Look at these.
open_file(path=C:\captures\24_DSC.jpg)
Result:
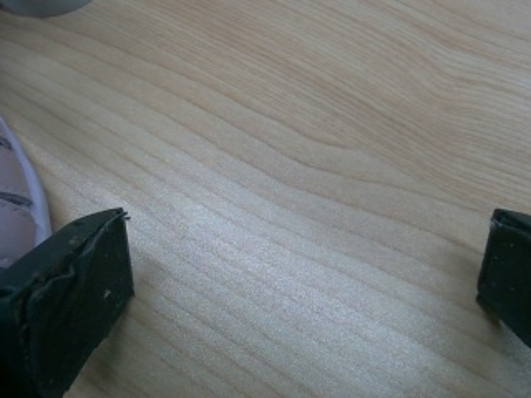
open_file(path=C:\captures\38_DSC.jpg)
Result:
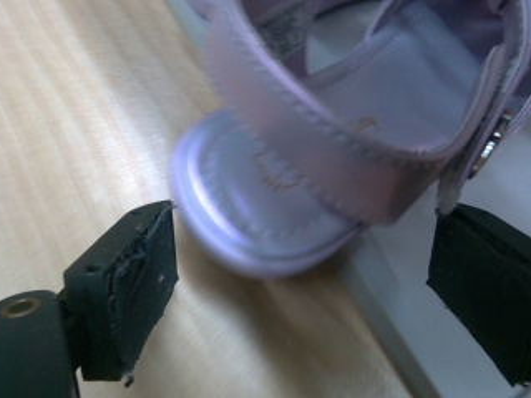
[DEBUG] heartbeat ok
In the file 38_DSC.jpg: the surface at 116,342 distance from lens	64 millimetres.
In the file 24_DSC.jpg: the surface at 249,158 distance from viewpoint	114 millimetres.
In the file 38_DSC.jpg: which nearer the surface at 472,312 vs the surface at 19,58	The surface at 472,312.
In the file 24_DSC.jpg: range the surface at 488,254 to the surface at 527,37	105 millimetres.
